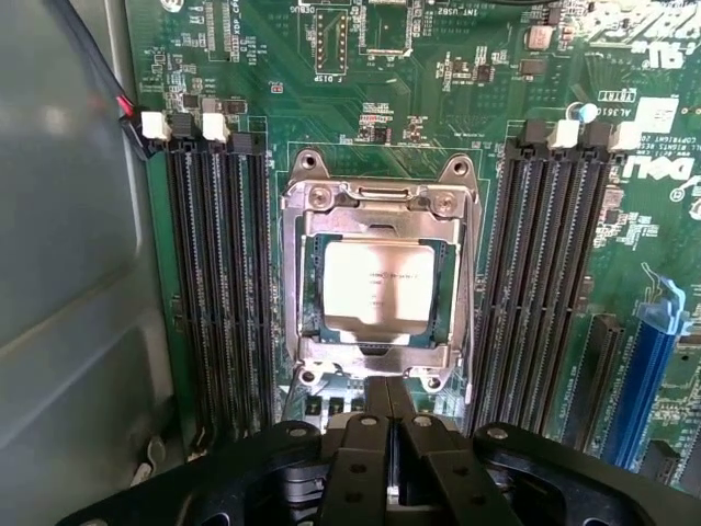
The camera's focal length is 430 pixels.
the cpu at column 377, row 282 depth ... 17.0 centimeters
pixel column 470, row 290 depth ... 17.5 centimeters
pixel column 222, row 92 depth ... 15.6 centimeters
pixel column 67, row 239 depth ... 12.8 centimeters
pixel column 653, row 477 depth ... 20.2 centimeters
